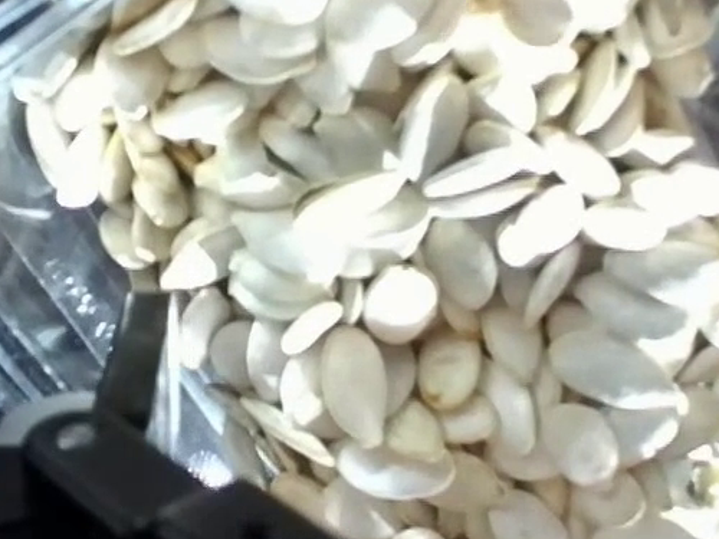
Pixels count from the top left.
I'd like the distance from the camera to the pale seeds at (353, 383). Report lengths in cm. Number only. 19.1
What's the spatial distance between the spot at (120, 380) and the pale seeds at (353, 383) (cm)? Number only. 7.0
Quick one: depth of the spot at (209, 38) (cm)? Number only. 15.8
